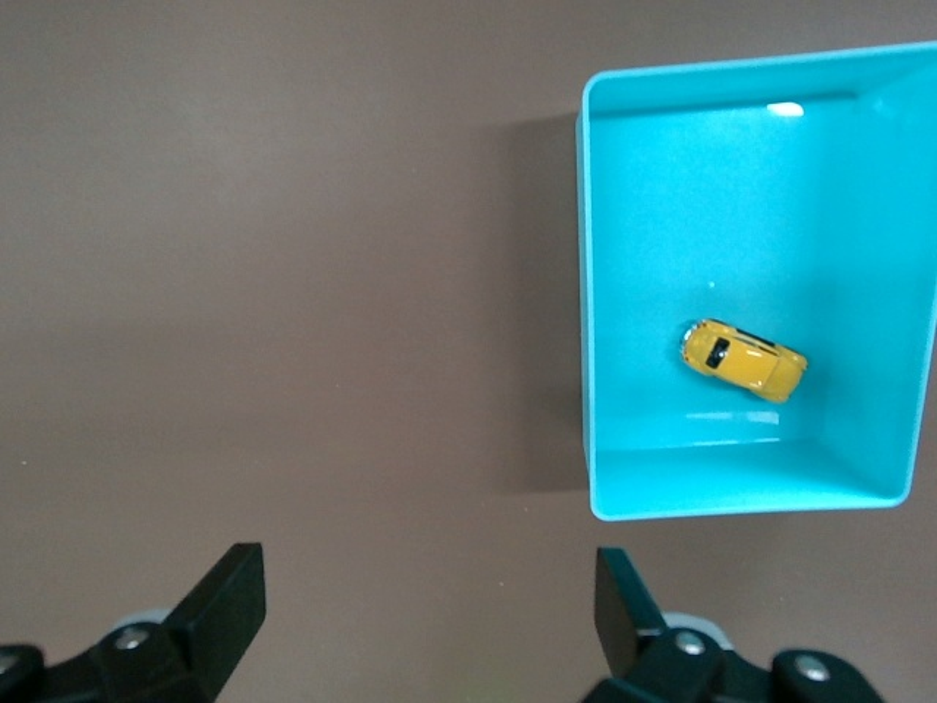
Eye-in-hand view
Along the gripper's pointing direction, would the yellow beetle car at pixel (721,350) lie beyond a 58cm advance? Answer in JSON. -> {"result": false}
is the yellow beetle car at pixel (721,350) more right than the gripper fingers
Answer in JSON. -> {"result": true}
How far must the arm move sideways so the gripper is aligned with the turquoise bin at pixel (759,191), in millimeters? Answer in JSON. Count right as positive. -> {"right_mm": 252}
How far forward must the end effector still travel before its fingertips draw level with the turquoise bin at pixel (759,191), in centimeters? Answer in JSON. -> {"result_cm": 32.1}
